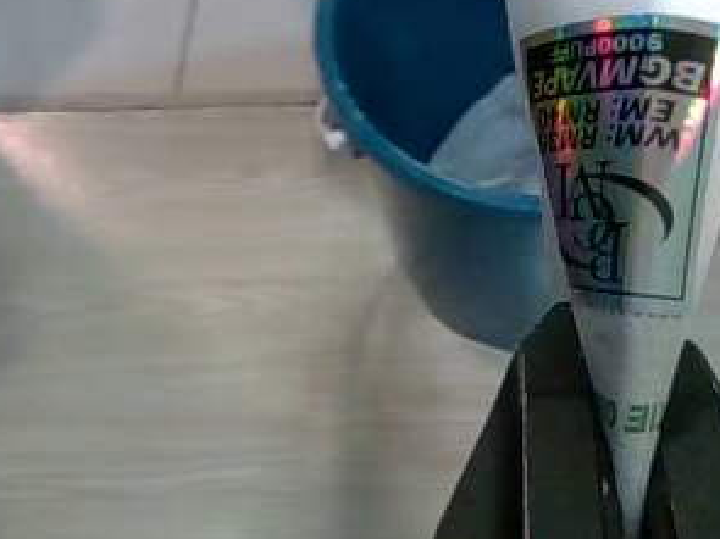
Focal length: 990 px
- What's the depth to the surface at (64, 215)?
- Looks like 37.5 inches.
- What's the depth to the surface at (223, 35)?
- Looks like 40.8 inches.
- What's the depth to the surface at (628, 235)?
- Looks like 2.8 inches.
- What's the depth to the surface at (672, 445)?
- Looks like 2.9 inches.
